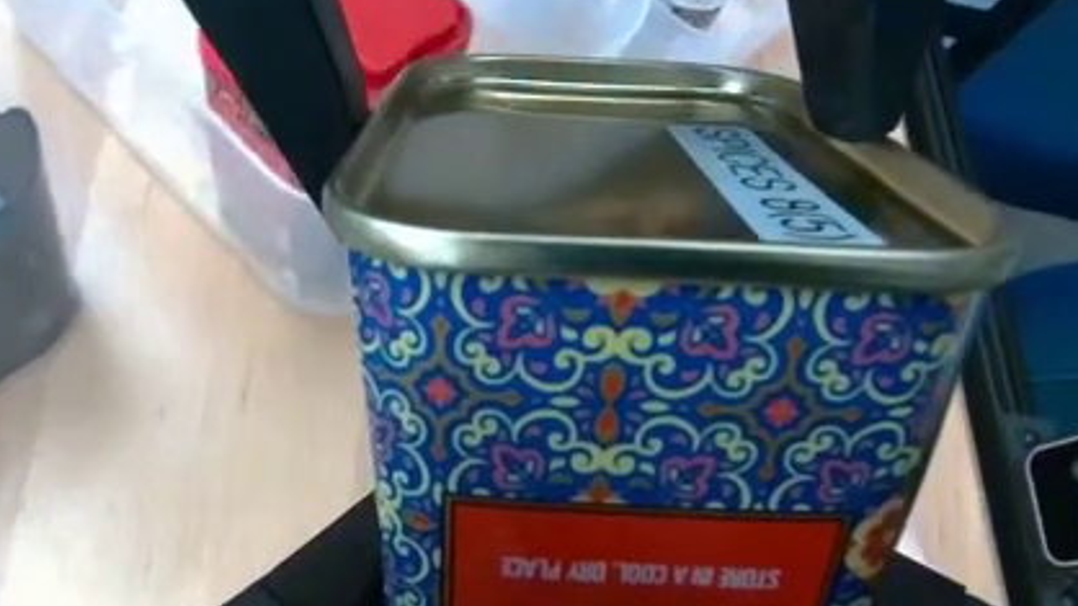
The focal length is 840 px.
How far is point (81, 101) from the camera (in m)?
0.297
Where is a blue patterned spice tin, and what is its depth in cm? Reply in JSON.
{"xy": [671, 282], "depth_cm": 5.4}
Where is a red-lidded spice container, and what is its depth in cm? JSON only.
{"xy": [408, 19], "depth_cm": 22.8}
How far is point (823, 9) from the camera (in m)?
0.085
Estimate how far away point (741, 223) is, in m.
0.059
